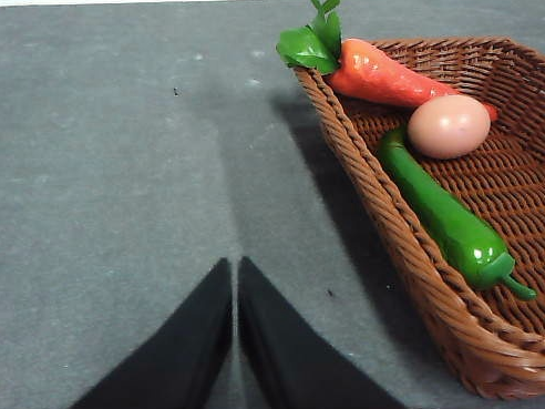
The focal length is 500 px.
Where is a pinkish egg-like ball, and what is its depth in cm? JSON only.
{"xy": [450, 126], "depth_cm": 34.1}
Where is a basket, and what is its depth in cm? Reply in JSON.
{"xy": [511, 348], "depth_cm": 17.3}
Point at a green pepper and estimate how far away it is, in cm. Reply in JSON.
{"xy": [472, 246], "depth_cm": 24.9}
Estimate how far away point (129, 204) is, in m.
0.345
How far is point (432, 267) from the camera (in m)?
0.206
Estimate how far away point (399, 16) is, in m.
0.694
